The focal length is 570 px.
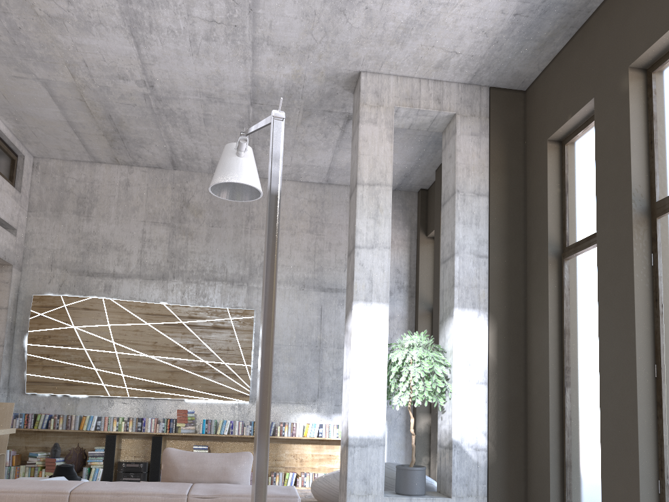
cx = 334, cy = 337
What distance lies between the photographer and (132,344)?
8995 mm

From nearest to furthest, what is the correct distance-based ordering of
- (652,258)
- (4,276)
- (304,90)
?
(652,258)
(304,90)
(4,276)

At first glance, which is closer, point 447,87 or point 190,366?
point 447,87

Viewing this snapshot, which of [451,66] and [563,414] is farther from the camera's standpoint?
[451,66]

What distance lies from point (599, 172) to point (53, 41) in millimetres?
5839

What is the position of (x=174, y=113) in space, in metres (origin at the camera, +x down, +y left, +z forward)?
(-3.01, 2.16, 7.70)

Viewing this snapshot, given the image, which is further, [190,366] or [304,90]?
[190,366]

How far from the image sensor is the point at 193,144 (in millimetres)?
8599

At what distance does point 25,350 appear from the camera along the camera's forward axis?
8921mm

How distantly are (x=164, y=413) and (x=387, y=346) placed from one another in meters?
4.49

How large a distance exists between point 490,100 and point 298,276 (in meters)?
4.19

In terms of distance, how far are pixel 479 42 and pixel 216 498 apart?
5334 millimetres

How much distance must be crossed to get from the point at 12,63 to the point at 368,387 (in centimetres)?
559

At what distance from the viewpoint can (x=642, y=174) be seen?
4.79 metres

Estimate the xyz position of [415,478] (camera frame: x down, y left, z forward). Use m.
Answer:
(1.53, -0.88, 6.23)

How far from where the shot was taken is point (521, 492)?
20.5 feet

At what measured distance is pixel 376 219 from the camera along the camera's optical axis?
640cm

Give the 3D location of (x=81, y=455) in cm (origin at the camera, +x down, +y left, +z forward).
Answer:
(181, 385, 875)

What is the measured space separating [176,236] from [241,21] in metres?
4.29

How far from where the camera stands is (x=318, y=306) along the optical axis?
966cm

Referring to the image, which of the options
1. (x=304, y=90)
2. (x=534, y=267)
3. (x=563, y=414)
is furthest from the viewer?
(x=304, y=90)

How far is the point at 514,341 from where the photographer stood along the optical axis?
21.2 ft

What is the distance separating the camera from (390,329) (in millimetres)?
9789
